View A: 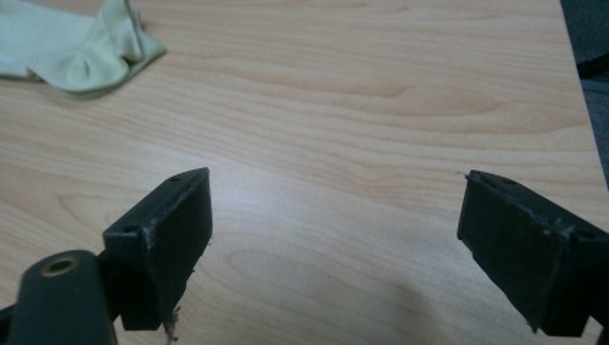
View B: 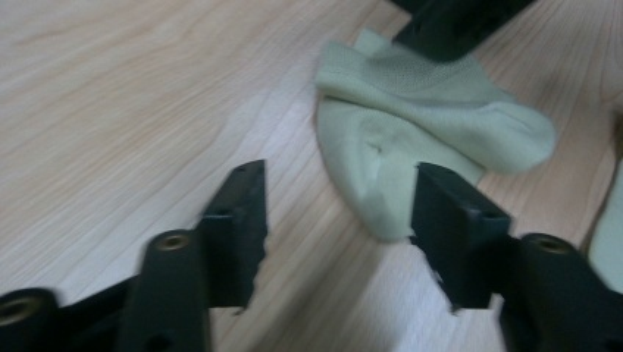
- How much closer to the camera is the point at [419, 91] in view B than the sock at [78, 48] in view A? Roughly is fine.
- 0.09 metres.
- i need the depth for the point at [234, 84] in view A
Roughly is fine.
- Approximately 0.20 metres.
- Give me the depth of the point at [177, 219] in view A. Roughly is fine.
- Approximately 0.07 metres.
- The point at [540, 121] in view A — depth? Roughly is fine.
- Approximately 0.17 metres.
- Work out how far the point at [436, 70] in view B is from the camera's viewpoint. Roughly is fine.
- Approximately 0.14 metres.
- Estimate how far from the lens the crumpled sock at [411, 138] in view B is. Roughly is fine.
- Approximately 0.13 metres.
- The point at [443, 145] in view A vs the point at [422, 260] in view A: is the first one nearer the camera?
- No.
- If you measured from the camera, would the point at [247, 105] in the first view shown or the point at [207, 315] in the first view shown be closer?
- The point at [207, 315] in the first view shown.
